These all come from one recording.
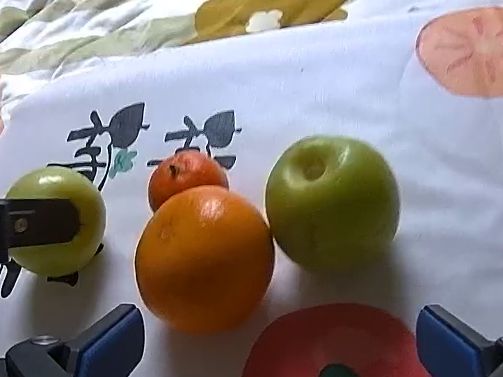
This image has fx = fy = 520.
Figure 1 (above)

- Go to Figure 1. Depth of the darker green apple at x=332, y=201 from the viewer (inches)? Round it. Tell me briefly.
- It's about 7 inches away.
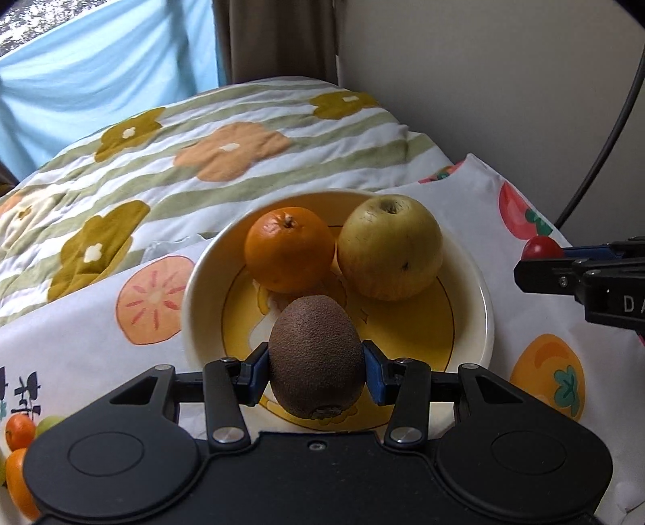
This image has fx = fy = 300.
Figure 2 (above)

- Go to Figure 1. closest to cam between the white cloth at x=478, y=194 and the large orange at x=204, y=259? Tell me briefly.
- The large orange is the nearer one.
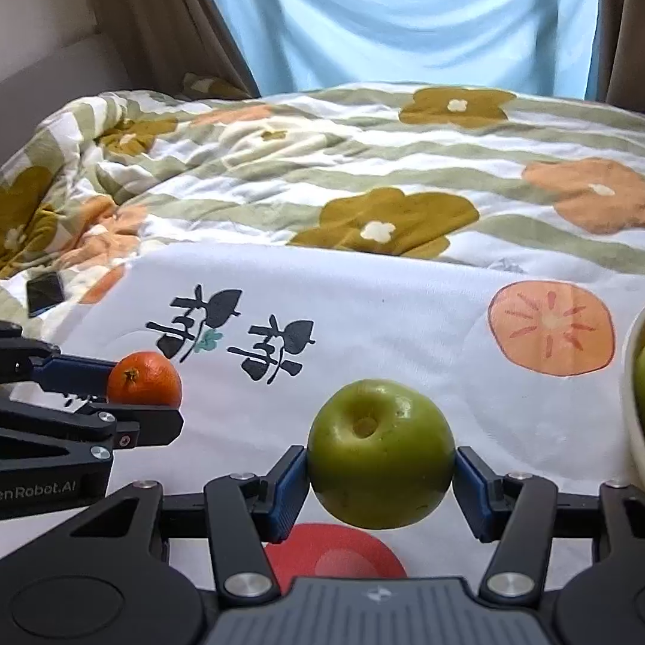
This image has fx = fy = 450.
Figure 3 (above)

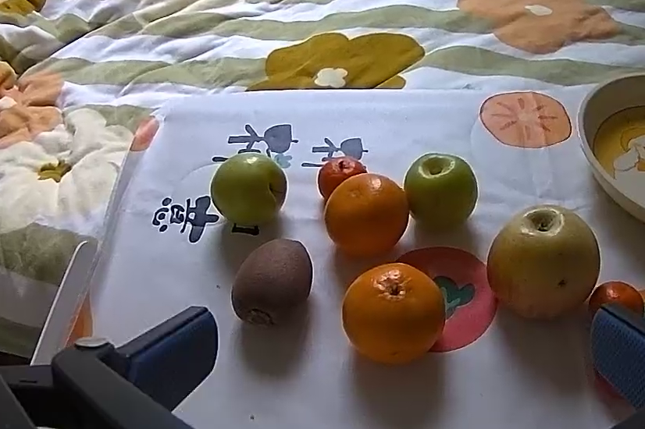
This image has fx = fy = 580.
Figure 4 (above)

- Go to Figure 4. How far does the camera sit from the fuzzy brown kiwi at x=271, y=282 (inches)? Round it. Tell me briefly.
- Estimated at 14 inches.
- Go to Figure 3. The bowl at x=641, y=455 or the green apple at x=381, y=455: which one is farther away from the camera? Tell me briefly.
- The bowl.
